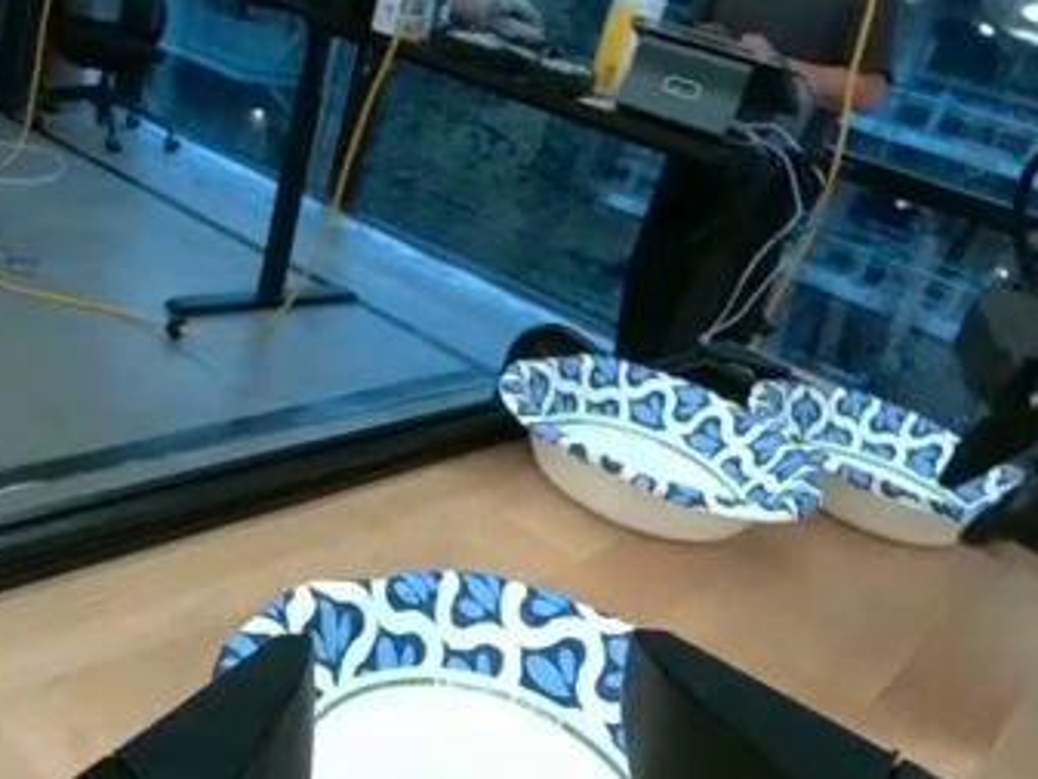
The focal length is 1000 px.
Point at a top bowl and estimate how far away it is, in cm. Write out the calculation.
Location: (882, 444)
Endpoints: (753, 404), (977, 516)
Apparent size = sqrt((977 - 753)**2 + (516 - 404)**2) = 250 px
True size ~ 15.0 cm
Depth = focal length * true size / apparent size = 1000 * 15.0 / 250 = 60.0 cm
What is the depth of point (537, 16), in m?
2.334
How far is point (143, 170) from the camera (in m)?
3.778
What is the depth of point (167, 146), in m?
3.928
